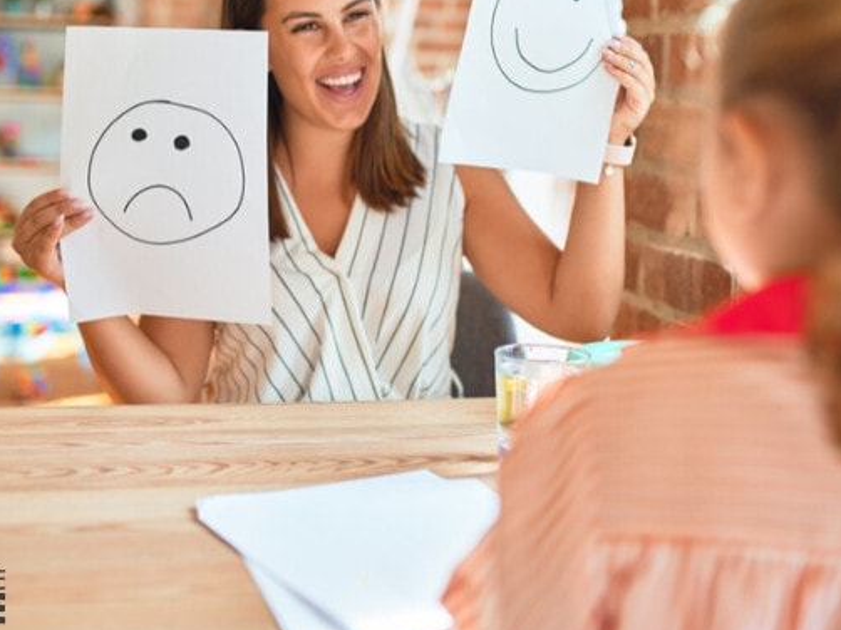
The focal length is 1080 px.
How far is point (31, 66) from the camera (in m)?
6.238
